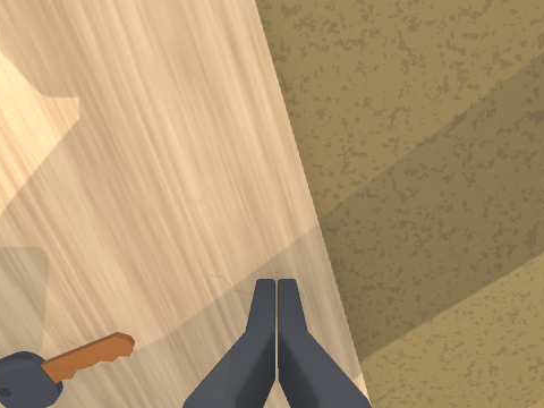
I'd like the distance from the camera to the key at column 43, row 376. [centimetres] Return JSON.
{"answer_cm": 14.0}
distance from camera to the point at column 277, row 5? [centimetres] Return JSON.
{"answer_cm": 10.3}
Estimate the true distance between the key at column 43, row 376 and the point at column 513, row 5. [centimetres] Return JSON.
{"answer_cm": 17.1}
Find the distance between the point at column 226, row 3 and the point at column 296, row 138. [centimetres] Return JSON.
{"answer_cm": 3.7}
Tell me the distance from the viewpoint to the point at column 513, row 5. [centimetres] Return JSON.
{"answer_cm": 10.1}
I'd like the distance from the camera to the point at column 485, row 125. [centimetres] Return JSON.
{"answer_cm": 11.2}
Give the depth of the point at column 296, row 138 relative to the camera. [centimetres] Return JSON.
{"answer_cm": 11.4}
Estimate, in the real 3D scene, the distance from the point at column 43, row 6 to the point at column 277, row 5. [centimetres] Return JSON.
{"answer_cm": 5.5}
